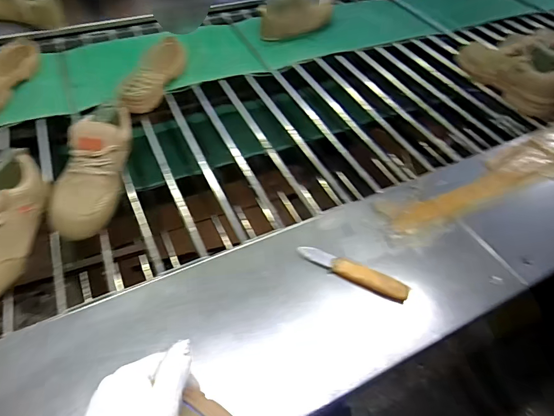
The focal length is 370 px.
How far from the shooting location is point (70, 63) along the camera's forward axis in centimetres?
86.9

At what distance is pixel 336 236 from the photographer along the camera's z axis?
23.35 inches

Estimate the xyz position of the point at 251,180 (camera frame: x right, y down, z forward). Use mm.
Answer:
(-50, -55, 698)

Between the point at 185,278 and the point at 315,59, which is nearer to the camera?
the point at 185,278

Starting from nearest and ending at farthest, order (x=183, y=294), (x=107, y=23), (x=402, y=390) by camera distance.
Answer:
(x=183, y=294), (x=107, y=23), (x=402, y=390)

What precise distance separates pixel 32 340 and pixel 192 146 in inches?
16.97

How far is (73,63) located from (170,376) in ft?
2.788

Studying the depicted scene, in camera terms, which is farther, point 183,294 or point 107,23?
point 107,23

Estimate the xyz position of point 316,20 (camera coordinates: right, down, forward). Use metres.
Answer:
(0.113, -0.549, 1.038)

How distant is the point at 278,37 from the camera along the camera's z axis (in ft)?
3.366

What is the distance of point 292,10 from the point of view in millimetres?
989

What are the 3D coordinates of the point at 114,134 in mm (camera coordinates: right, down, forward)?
(-281, -128, 610)

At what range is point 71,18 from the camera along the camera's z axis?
47.66 inches

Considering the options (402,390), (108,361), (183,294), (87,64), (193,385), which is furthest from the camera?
(402,390)

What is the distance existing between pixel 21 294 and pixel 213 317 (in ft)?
1.574

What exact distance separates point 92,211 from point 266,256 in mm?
276

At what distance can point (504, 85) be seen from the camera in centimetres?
89.1

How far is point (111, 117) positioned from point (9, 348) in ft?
1.257

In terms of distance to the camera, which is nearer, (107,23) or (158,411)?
(158,411)

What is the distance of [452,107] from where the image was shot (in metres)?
0.904

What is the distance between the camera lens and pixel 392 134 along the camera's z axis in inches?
32.16

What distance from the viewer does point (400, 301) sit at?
0.536 metres

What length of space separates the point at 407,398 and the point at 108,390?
104.6cm
